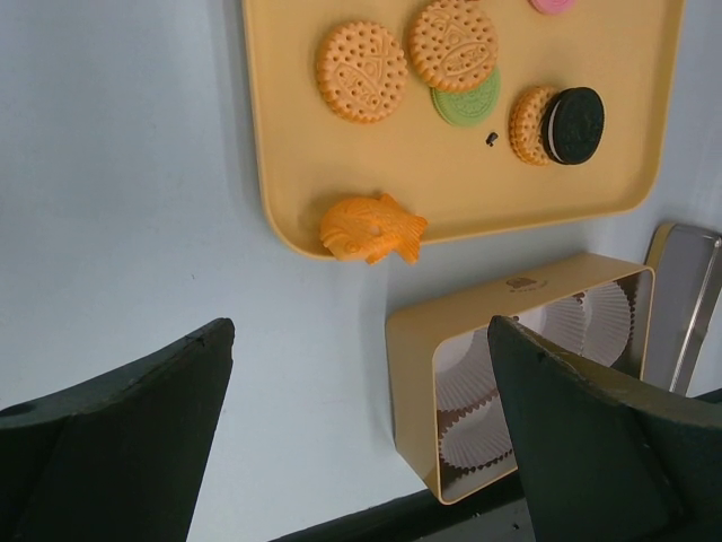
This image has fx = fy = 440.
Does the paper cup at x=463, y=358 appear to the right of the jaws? Yes.
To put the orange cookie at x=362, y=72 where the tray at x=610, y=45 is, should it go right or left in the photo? Right.
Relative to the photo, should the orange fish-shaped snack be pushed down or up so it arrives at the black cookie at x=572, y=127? Up.
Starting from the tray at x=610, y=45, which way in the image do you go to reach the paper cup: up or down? Down.
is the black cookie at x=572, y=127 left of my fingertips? No.
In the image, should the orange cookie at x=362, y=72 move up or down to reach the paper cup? Down.
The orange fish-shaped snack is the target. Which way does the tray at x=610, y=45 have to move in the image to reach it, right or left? Left.
